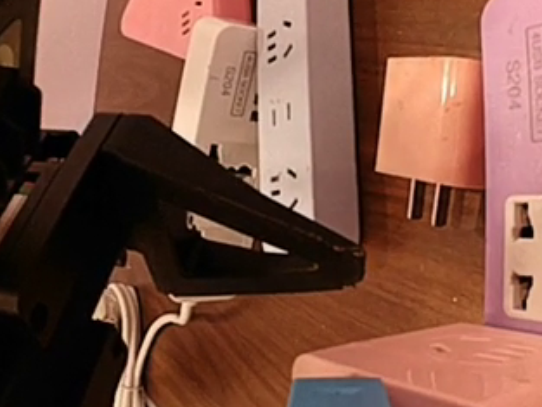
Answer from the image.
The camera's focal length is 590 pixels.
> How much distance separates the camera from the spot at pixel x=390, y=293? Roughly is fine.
Approx. 0.24 m
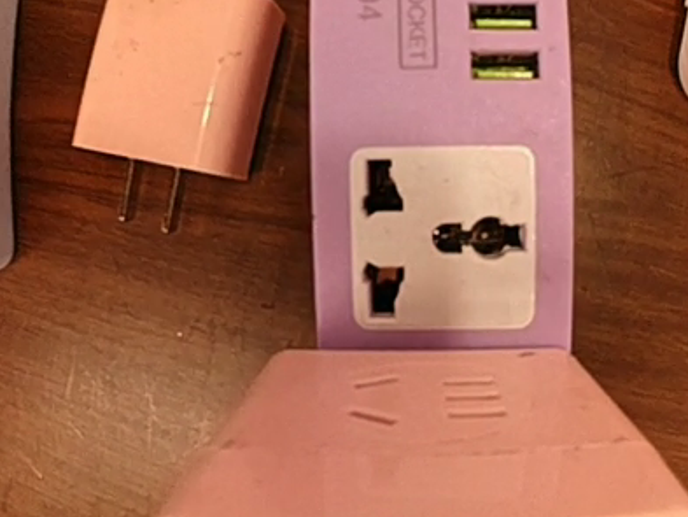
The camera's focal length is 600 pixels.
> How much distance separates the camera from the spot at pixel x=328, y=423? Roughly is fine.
Approx. 0.08 m
